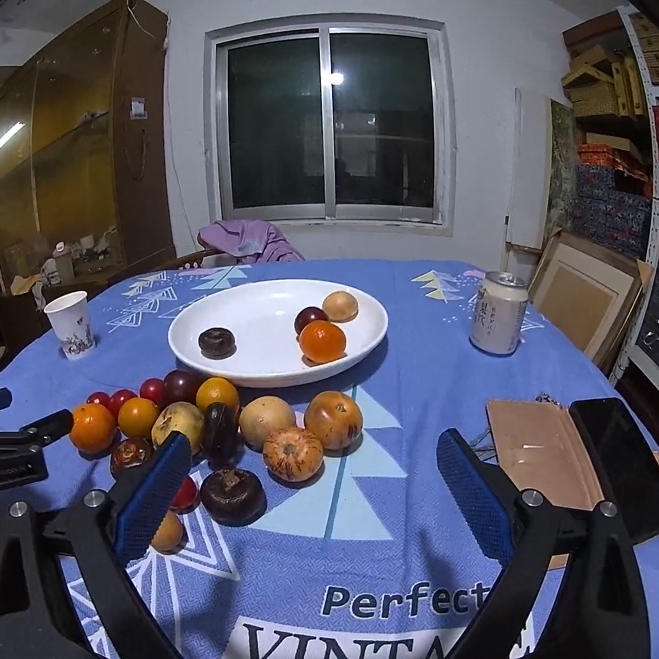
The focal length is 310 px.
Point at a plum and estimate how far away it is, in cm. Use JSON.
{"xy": [309, 316], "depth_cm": 34.2}
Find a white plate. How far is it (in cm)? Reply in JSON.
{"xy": [263, 375], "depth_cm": 25.4}
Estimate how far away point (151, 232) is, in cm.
125.6
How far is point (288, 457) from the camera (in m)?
0.195
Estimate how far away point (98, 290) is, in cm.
98.8
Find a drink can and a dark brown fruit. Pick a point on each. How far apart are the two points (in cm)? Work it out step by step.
Drink can: pixel (499, 320), depth ≈ 31.1 cm
Dark brown fruit: pixel (216, 342), depth ≈ 32.1 cm
Offset across the image ≈ 31.6 cm
Depth offset = 32.1 - 31.1 = 1.0 cm
Straight-line distance = √(offset across the image² + depth offset²) = √(31.6² + 1.0²) = 31.6 cm
